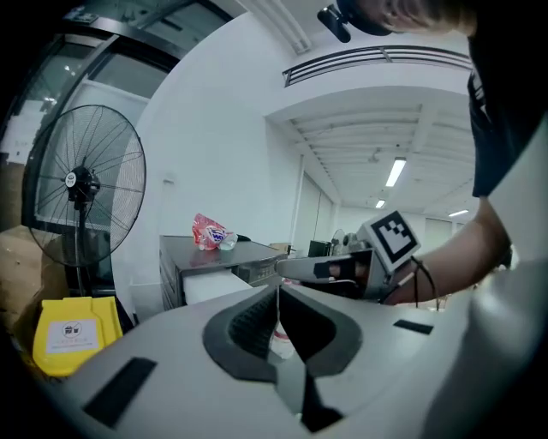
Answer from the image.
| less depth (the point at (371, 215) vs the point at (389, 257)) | the point at (389, 257) |
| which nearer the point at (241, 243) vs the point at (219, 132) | the point at (241, 243) |
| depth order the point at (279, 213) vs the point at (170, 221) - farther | the point at (279, 213) |
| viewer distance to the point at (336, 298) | 76 millimeters |
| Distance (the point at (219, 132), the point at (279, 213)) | 1380 millimeters |
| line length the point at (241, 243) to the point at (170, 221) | 614 millimeters |
